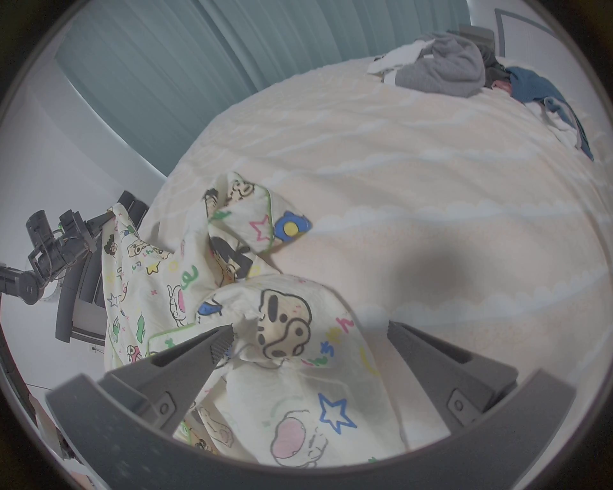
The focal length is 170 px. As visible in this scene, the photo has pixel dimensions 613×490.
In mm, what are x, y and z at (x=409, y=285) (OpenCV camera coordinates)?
(67, 26, 94)

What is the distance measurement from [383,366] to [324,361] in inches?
1.41

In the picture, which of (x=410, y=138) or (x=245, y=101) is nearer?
(x=410, y=138)

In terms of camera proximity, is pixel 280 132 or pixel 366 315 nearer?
pixel 366 315

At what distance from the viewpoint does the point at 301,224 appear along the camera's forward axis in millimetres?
142

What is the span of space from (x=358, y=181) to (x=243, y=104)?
92.3 centimetres

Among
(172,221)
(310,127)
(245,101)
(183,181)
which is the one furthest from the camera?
(245,101)

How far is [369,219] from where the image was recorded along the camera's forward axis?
0.12 metres

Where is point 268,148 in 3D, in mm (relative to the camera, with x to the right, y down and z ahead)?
(-64, -162, 250)

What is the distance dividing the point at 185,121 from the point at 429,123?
73.18 inches

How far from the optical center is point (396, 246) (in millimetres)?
108

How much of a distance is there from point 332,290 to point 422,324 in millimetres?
63

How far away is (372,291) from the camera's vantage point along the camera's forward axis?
0.334 ft

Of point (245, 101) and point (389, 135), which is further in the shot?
point (245, 101)

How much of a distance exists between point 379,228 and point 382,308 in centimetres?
5.8

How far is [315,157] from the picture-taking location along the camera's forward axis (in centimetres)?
19.1

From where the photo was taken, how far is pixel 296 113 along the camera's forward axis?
0.955ft

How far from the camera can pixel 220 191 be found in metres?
0.15

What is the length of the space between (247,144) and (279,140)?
9.4 centimetres

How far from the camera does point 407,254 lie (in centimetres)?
10.3

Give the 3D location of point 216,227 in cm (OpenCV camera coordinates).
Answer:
(-7.2, -1.4, 12.2)

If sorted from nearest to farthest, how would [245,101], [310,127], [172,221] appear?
1. [310,127]
2. [172,221]
3. [245,101]

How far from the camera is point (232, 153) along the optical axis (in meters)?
0.30
